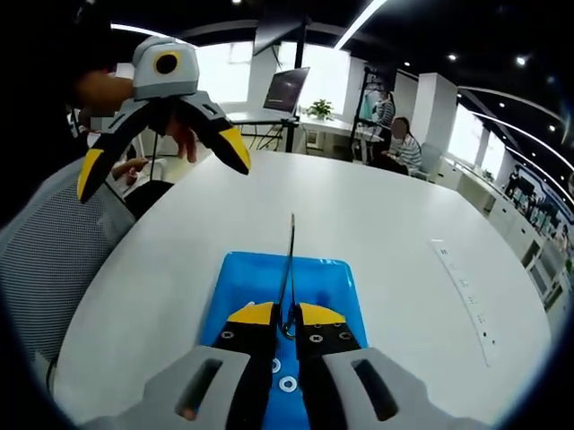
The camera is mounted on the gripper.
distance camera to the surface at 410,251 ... 288 mm
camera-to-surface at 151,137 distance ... 2578 mm
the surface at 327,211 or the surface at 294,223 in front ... The surface at 294,223
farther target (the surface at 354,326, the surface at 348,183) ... The surface at 348,183
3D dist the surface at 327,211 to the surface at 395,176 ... 471 mm
